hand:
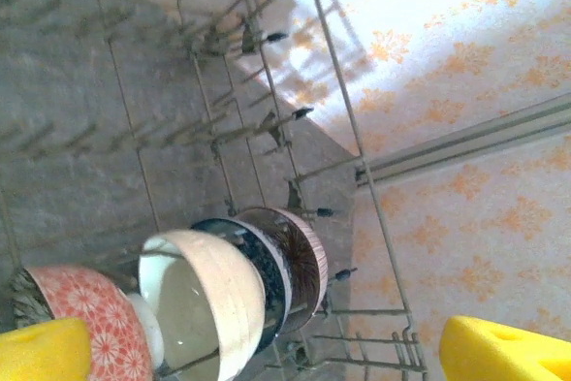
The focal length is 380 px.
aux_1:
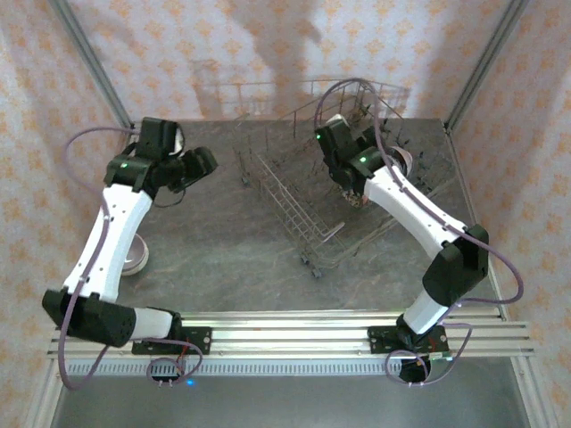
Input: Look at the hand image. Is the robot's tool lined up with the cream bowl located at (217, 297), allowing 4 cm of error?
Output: No.
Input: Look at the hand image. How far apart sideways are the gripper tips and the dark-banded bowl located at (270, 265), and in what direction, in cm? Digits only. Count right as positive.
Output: 0.4
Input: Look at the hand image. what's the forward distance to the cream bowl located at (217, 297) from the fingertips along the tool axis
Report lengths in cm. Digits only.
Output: 10.7
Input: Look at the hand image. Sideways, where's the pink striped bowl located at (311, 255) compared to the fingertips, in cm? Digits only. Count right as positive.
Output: 3.7
